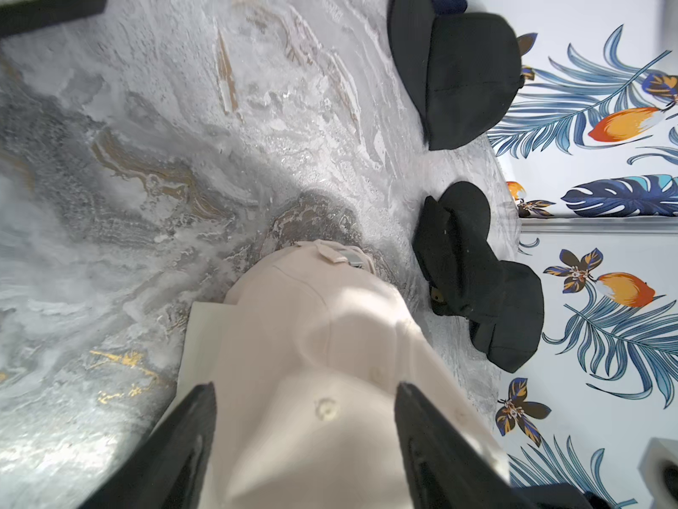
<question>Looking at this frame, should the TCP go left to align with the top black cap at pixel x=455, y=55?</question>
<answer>No</answer>
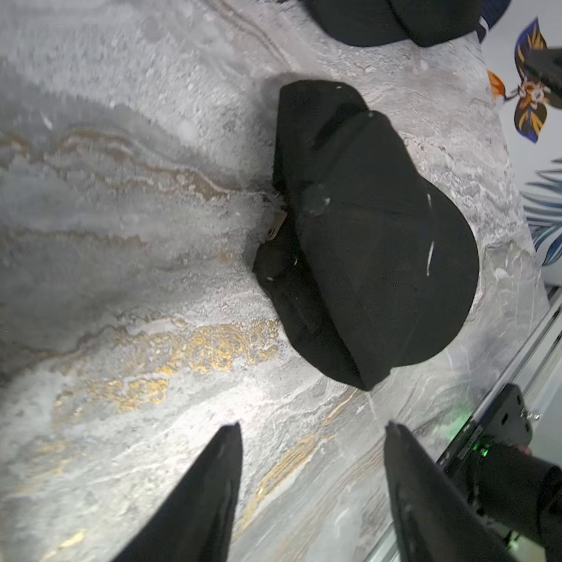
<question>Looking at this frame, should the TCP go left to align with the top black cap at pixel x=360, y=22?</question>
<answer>No</answer>
